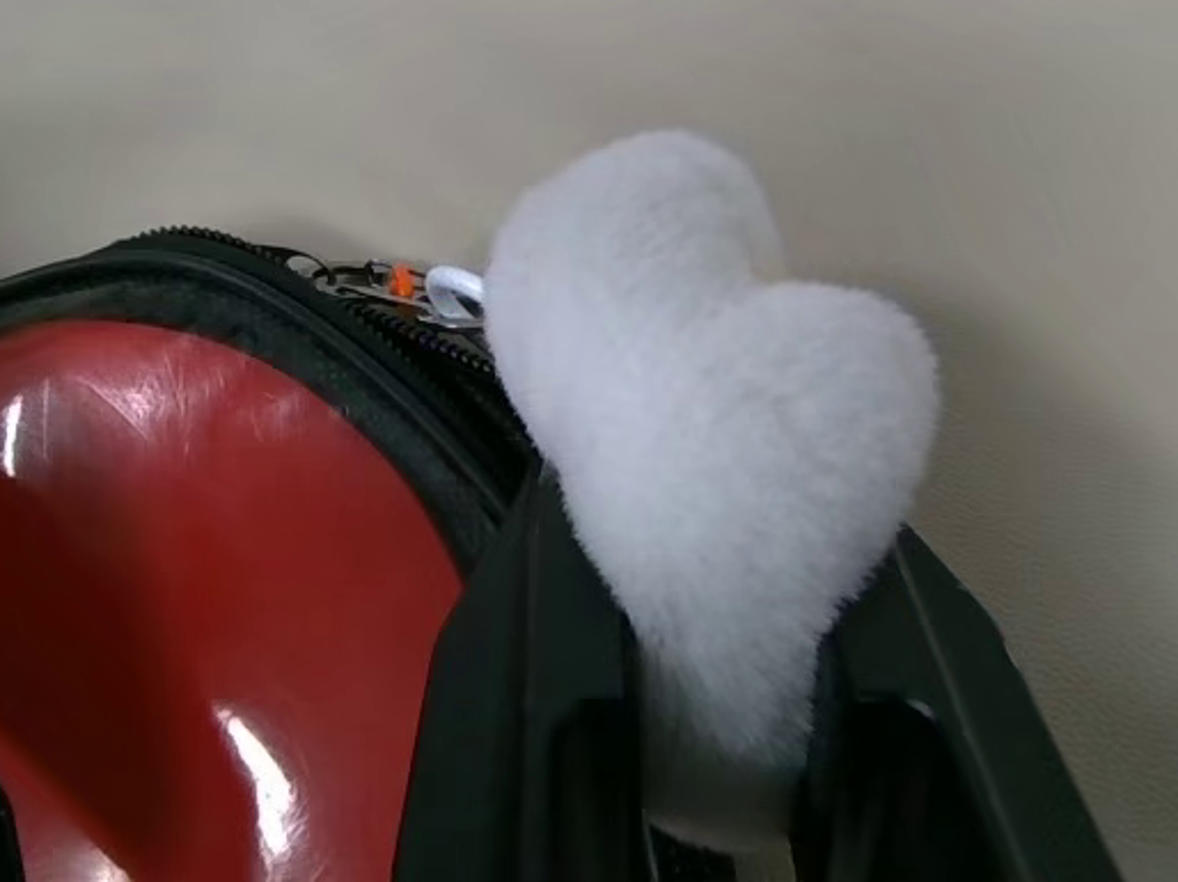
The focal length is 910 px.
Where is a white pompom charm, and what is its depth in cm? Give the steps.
Position in the image: (707, 381)
Edges: (576, 531), (940, 405)
Size in the image = √((940 − 576)² + (531 − 405)²) = 385 px
Physical size ≈ 2.8 cm
Distance = focal length × physical size / size in the image = 910 × 2.8 / 385 = 6.6 cm
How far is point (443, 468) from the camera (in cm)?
10.9
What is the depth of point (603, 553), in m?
0.06
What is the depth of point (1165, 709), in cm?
10.2
